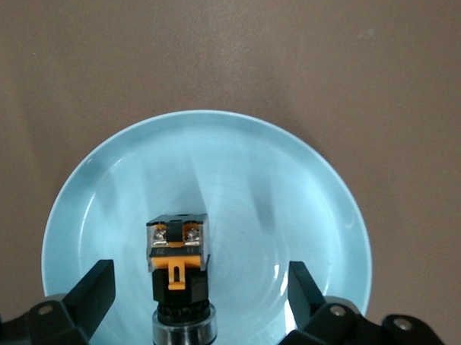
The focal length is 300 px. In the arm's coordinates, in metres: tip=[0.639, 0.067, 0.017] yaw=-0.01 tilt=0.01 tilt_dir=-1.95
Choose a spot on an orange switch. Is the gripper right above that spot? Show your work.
Orange switch: at (178, 265)
Where the gripper would land: (201, 277)
Error right in the image ~ -0.010 m
Error up in the image ~ 0.014 m
Image right, in the arm's axes = (cos(yaw), sin(yaw)) = (cos(-0.01), sin(-0.01)) = (1.000, -0.010)
Image up, in the arm's axes = (-sin(yaw), cos(yaw)) = (0.010, 1.000)
Move = error right * image right + error up * image up = -0.010 * (1.000, -0.010) + 0.014 * (0.010, 1.000) = (-0.010, 0.014) m
Target = tip + move = (0.639, 0.067) + (-0.010, 0.014) = (0.629, 0.081) m
Distance to move = sqrt((-0.010)**2 + 0.014**2) = 0.017 m
Lined up (within 0.02 m)? 0.017 < 0.02, so yes
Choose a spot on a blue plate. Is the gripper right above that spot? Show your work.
Blue plate: at (202, 144)
Where the gripper would land: (201, 277)
Error right in the image ~ 0.001 m
Error up in the image ~ 0.074 m
Image right, in the arm's axes = (cos(yaw), sin(yaw)) = (cos(-0.01), sin(-0.01)) = (1.000, -0.010)
Image up, in the arm's axes = (-sin(yaw), cos(yaw)) = (0.010, 1.000)
Move = error right * image right + error up * image up = 0.001 * (1.000, -0.010) + 0.074 * (0.010, 1.000) = (0.002, 0.074) m
Target = tip + move = (0.639, 0.067) + (0.002, 0.074) = (0.641, 0.141) m
Distance to move = sqrt(0.002**2 + 0.074**2) = 0.074 m
Lined up (within 0.02 m)? 0.074 >= 0.02, so no
